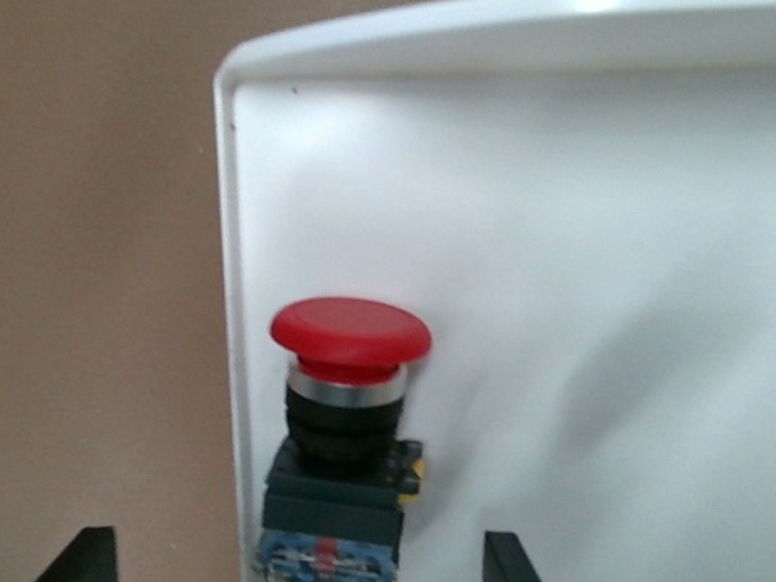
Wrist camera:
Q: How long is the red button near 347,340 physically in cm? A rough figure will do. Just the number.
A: 5
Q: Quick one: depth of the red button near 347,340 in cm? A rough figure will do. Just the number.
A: 20
